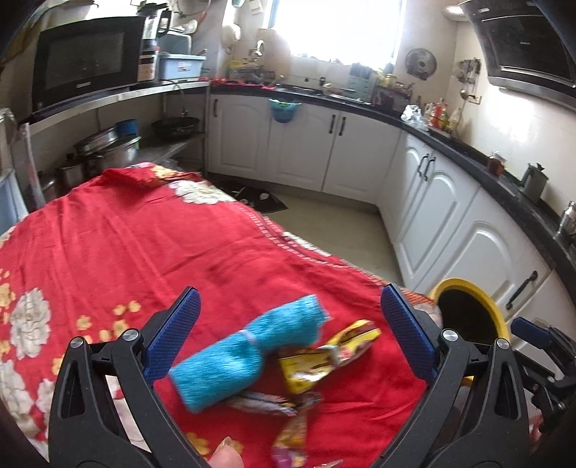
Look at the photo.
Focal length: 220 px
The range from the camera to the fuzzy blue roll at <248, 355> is 171 millimetres.
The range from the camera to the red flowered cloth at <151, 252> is 267 millimetres.
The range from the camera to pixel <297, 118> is 1240 millimetres.
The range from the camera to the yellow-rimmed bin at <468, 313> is 396 millimetres.
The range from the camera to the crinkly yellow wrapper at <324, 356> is 185 millimetres.
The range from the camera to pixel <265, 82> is 1452 millimetres.
